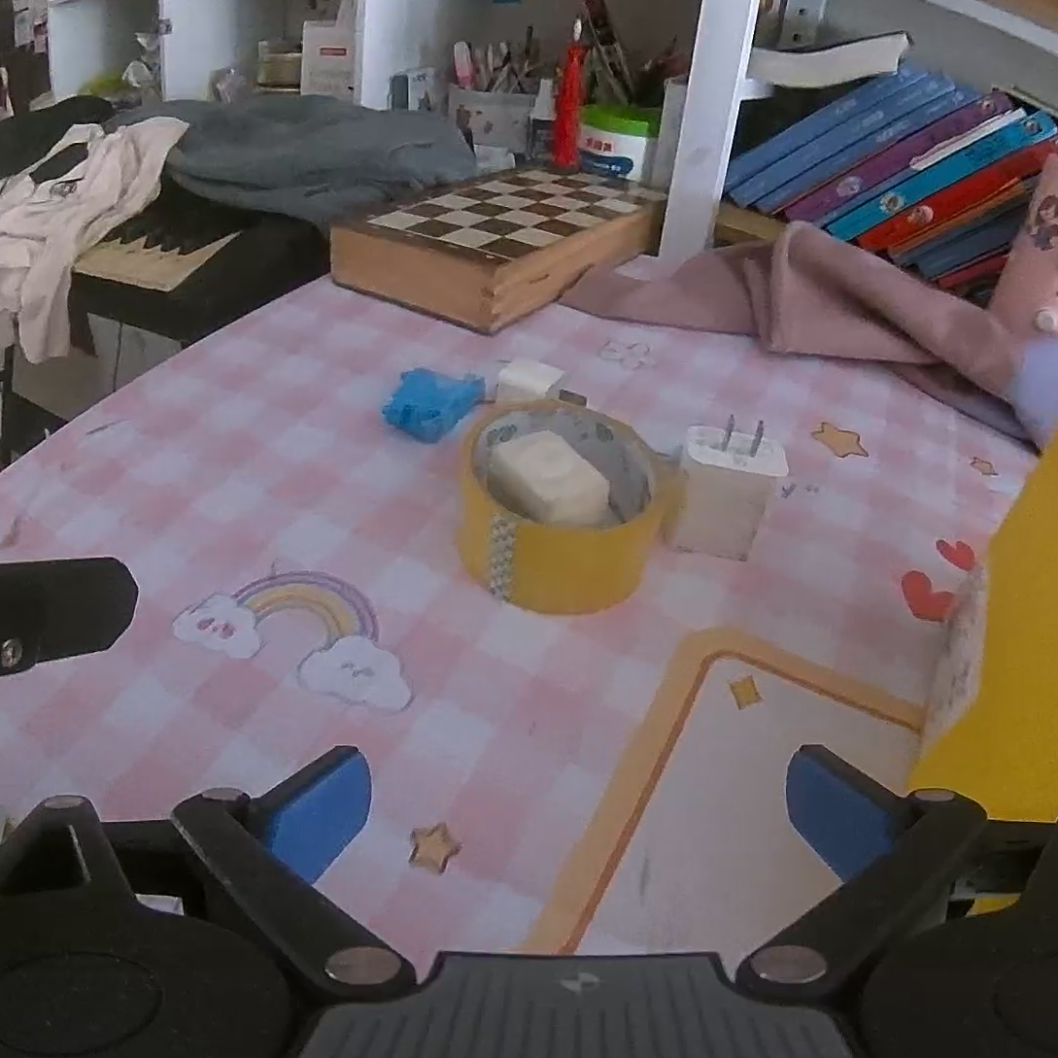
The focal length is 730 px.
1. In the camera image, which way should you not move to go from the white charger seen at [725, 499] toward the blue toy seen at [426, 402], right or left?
right
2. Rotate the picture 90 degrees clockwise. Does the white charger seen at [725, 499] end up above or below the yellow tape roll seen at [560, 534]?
below
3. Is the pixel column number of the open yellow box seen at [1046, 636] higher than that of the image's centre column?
yes
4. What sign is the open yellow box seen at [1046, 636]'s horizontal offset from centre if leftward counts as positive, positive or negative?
negative
